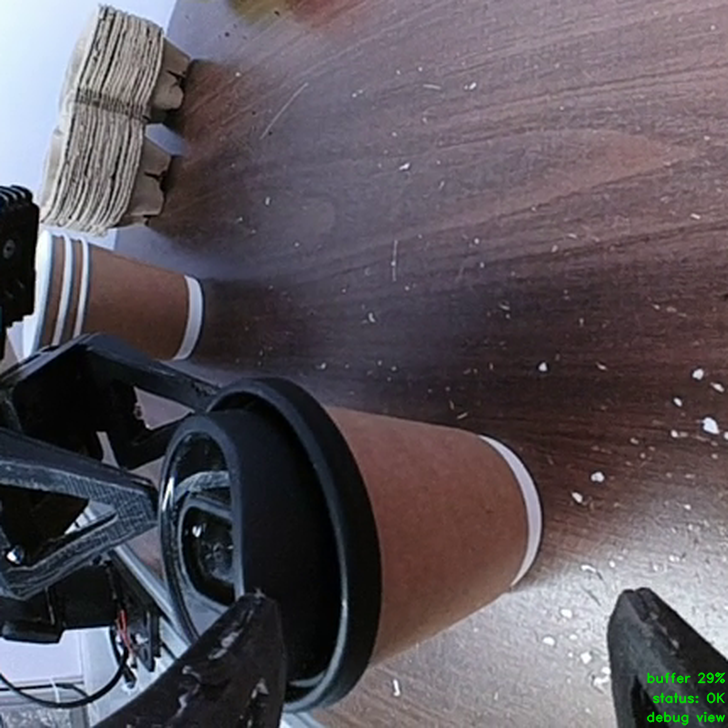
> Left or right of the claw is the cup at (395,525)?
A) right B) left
B) left
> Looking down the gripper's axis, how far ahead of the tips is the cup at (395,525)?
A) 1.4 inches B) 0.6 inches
A) 1.4 inches
